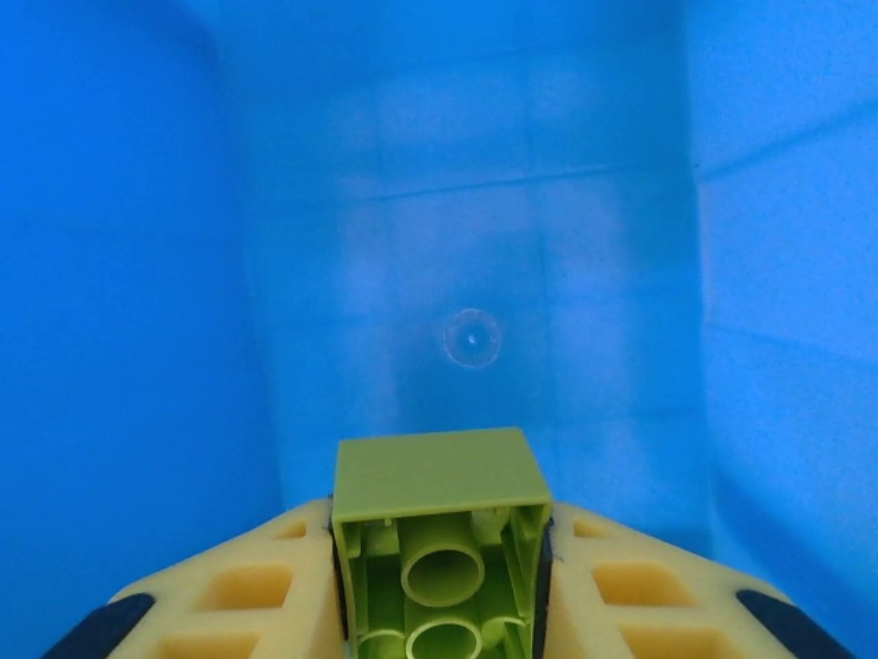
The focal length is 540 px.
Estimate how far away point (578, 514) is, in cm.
8.3
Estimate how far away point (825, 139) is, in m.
0.093
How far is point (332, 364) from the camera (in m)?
0.158
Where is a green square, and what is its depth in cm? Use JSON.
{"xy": [441, 514], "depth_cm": 8.8}
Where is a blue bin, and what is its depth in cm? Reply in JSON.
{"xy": [299, 225], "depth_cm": 15.4}
